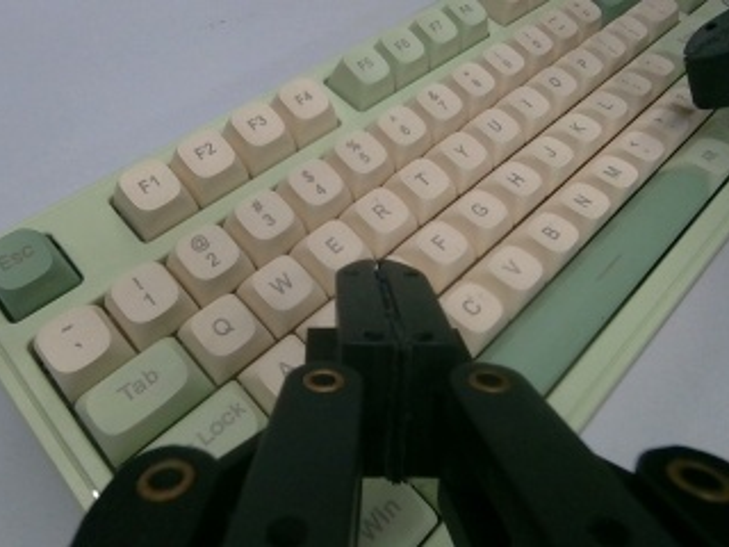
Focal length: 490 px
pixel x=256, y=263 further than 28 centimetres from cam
No.

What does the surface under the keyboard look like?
A plain, pale greyish surface.

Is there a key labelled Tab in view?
Yes, there is.

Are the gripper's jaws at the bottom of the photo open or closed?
The gripper's jaws are closed, with their tips together.

